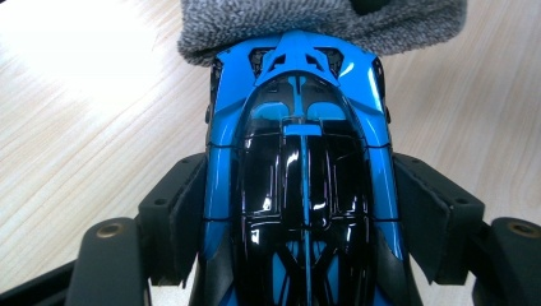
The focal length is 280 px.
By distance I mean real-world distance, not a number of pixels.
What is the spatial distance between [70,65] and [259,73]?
24.9 cm

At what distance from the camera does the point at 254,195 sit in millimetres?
72

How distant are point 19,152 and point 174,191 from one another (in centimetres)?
22.8

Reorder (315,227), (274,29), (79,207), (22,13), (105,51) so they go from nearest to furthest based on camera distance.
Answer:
(315,227)
(274,29)
(79,207)
(105,51)
(22,13)

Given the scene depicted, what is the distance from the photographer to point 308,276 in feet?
0.21

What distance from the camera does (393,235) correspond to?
75mm

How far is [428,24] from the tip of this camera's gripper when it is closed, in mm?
104

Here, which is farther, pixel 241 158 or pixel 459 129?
pixel 459 129

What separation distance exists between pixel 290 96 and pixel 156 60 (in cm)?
21.4

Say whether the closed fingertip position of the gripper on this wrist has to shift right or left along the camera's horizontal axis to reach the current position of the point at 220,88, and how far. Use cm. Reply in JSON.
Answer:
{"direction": "left", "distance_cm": 2.6}

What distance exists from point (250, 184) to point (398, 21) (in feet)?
0.39

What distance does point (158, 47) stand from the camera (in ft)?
0.88

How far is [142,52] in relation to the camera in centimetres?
26.4

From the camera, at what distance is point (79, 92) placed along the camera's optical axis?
0.24 metres

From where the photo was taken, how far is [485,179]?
199 millimetres

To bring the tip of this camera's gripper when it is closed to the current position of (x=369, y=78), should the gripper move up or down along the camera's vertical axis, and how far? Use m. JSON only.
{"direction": "up", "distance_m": 0.033}

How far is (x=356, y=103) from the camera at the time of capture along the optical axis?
0.299 ft

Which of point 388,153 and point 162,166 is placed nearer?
point 388,153

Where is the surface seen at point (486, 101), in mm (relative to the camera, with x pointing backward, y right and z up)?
(-231, 182, 44)

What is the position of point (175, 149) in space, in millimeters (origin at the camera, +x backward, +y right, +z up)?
(-215, -74, 3)

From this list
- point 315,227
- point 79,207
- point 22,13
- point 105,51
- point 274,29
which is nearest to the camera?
point 315,227

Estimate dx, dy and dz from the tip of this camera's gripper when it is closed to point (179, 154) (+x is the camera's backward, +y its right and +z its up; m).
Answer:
(-0.099, -0.080, 0.006)

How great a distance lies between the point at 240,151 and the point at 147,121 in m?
0.17

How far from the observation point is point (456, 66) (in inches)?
9.79

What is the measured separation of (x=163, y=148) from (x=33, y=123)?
0.383 feet

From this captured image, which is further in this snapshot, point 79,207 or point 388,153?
point 79,207

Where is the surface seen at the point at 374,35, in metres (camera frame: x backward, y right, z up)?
(-0.139, 0.052, 0.060)
